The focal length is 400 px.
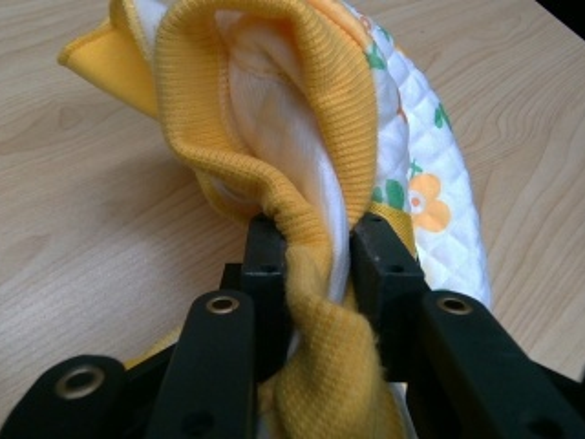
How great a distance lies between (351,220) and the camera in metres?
0.097

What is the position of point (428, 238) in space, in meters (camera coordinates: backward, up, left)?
(-0.123, -0.006, -0.041)

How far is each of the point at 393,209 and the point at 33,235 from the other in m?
0.157

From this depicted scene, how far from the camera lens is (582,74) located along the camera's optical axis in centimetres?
34.5

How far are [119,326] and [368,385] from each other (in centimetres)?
13.1

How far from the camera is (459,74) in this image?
303 mm

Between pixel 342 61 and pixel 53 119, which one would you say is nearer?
pixel 342 61

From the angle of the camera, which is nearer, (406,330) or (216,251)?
(406,330)

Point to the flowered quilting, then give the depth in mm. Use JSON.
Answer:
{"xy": [428, 183], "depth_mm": 133}

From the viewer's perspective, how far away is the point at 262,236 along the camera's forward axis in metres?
0.092

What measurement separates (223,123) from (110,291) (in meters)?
0.105

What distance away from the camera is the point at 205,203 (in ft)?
0.657

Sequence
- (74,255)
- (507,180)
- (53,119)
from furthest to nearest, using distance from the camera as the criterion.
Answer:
(507,180) → (53,119) → (74,255)

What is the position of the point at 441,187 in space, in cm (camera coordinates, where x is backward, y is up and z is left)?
(-13.4, 1.1, -4.9)

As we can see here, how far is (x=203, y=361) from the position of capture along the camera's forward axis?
58 mm

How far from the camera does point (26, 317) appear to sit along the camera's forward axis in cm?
15.7

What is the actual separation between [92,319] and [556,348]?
9.10 inches

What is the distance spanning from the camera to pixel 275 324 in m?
0.080
